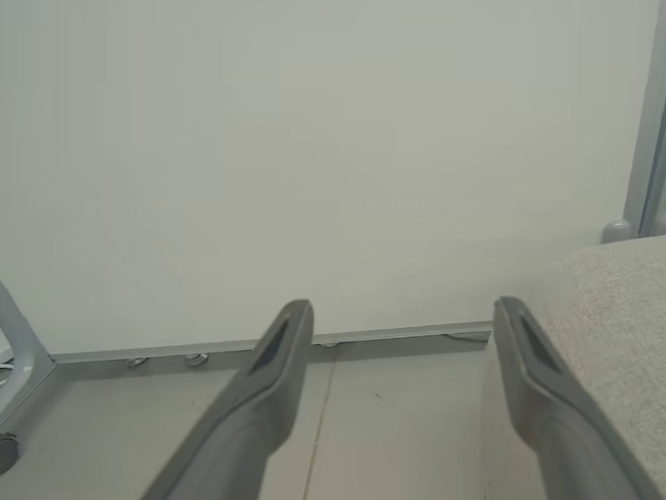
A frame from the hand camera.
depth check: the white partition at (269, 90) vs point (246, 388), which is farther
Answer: The white partition at (269, 90).
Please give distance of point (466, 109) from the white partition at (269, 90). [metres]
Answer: 0.244 metres.
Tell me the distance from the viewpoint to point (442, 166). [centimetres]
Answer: 59.0 centimetres.
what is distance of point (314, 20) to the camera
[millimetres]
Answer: 525 millimetres.
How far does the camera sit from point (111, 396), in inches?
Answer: 32.4 inches.
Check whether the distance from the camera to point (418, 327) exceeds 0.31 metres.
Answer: Yes.
